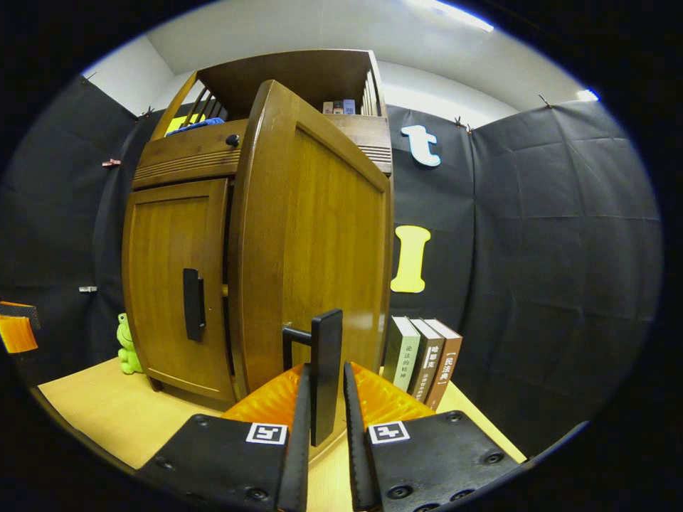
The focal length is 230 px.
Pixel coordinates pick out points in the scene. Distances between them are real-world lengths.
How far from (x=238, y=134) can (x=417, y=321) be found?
2.191 ft

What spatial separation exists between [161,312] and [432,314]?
1051 mm

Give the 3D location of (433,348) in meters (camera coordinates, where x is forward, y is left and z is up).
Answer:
(0.432, -0.205, -0.227)

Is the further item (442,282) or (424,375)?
(442,282)

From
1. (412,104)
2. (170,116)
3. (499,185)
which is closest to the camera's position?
(170,116)

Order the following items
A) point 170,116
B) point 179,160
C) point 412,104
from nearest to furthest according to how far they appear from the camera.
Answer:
point 179,160 → point 170,116 → point 412,104

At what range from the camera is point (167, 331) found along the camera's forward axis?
13.70 inches

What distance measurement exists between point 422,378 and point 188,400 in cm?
60.4

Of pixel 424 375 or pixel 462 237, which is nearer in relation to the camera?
pixel 424 375

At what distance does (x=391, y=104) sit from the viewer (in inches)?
39.65

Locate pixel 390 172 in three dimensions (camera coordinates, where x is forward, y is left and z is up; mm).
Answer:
(355, -85, 159)

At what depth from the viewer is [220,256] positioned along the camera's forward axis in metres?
0.358

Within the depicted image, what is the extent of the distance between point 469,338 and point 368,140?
1.077 metres

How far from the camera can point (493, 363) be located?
2.493 ft

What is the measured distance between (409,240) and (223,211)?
80.1cm

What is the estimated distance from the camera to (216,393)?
14.21 inches

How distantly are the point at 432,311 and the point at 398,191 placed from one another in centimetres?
64.4

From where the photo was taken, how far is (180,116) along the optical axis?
761mm

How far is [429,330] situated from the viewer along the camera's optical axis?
1.600 ft

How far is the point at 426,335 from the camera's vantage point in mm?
451

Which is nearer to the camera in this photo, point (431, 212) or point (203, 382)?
point (203, 382)

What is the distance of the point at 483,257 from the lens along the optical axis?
942mm

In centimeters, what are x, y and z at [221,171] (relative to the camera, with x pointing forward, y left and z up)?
(35.1, 21.7, 18.0)
